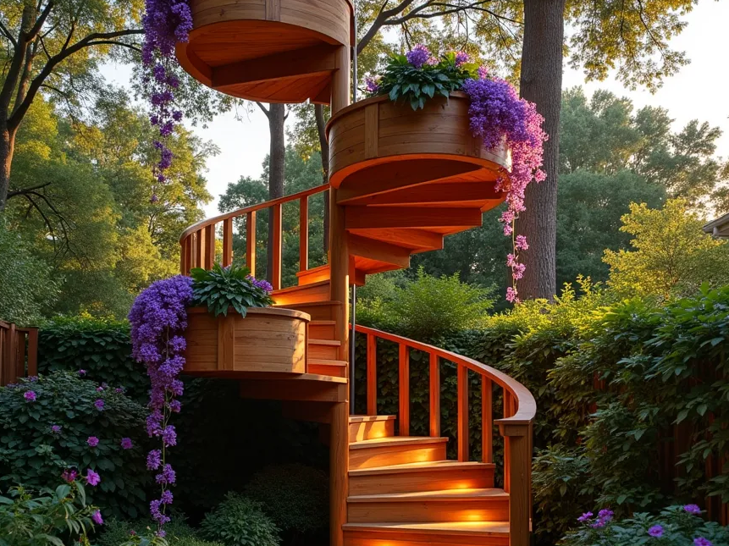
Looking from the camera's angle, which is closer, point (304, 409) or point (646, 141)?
point (304, 409)

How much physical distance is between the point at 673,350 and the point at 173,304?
120 inches

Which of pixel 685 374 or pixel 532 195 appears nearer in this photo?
pixel 685 374

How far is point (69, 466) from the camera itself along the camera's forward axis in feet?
15.2

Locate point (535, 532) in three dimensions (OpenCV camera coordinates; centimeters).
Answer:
(126, 191, 559)

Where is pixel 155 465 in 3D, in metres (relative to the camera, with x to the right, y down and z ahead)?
(-1.38, 1.27, 4.96)

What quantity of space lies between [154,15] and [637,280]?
39.0ft

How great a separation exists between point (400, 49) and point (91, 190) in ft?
20.9

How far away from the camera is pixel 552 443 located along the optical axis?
5926mm

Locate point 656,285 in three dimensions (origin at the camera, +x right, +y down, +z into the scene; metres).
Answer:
(5.62, 0.25, 14.75)

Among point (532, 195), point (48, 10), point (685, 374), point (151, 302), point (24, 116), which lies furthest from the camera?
point (24, 116)

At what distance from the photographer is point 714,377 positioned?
12.2ft

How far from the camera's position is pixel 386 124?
5208mm

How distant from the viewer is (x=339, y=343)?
5984 mm

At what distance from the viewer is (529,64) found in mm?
8973

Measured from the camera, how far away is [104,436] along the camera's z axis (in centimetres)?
543

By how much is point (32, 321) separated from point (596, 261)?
1623 centimetres

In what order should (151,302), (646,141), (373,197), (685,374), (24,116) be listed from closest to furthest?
(685,374), (151,302), (373,197), (24,116), (646,141)

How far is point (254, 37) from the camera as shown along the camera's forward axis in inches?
230

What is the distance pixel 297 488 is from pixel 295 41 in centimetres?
357

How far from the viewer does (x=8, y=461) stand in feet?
15.7

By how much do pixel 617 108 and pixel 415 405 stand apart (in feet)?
69.6
